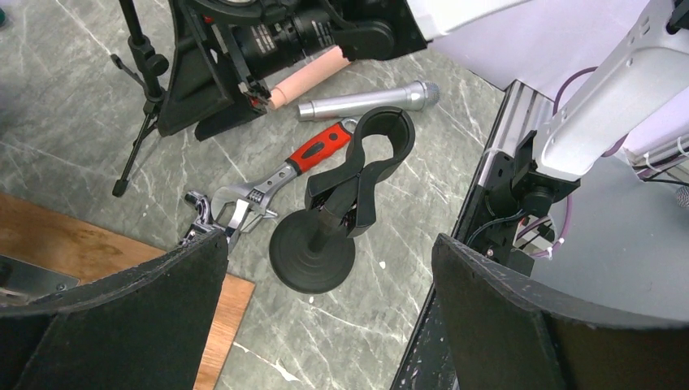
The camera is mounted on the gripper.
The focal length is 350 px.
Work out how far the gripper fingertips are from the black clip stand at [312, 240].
28.2 centimetres.
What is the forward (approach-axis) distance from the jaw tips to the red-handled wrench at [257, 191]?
21.2 centimetres.
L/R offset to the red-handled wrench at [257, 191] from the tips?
Left by 10.8 centimetres.
